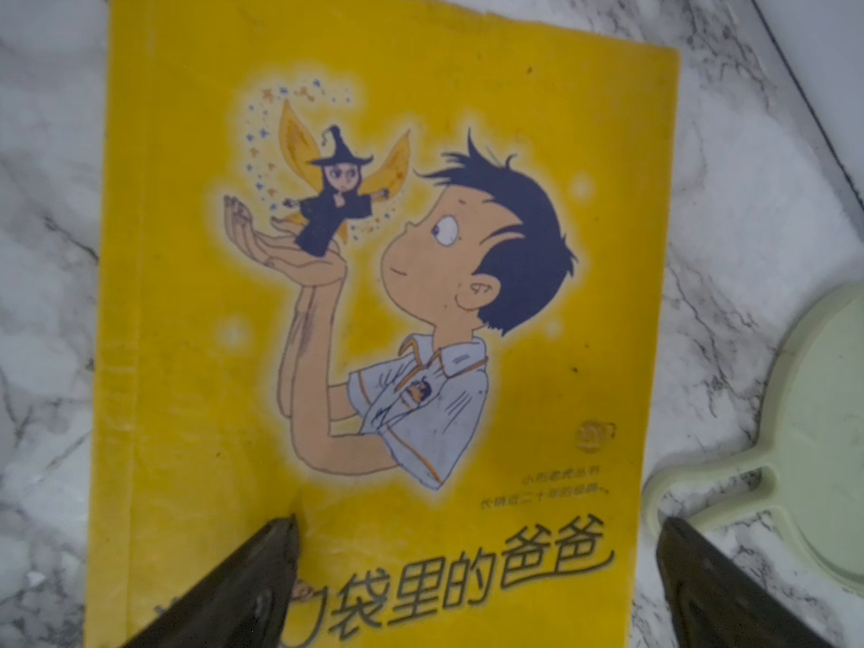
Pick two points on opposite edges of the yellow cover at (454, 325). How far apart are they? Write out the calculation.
Actual size ~ 15.1 cm
Edge pixels: (100, 311), (656, 334)
Apparent size = sqrt((656 - 100)**2 + (334 - 311)**2) = 556 px
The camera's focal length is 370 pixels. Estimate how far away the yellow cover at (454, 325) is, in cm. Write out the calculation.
Distance from the camera = focal length * actual size / apparent size = 370 * 15.1 / 556 = 10.0 cm
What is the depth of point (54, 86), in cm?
8.6
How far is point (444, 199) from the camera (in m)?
0.10
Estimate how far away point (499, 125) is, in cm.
10.7
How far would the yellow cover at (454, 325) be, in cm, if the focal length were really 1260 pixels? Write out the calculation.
Distance from the camera = focal length * actual size / apparent size = 1260 * 15.1 / 556 = 34.2 cm
